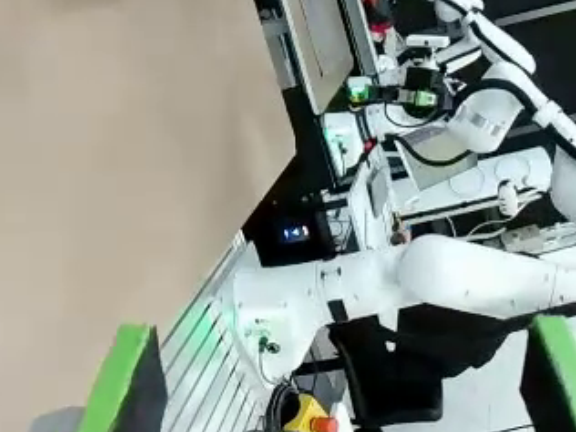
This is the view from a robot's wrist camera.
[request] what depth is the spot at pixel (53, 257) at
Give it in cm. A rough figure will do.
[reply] 46 cm
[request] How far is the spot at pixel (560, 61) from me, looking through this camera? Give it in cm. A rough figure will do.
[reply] 431 cm
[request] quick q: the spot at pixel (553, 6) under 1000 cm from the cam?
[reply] yes
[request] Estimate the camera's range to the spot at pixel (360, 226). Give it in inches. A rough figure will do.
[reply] 89 in
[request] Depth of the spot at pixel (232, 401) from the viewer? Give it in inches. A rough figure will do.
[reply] 41 in
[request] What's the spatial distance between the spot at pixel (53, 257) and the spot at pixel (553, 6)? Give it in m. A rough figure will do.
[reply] 4.50 m
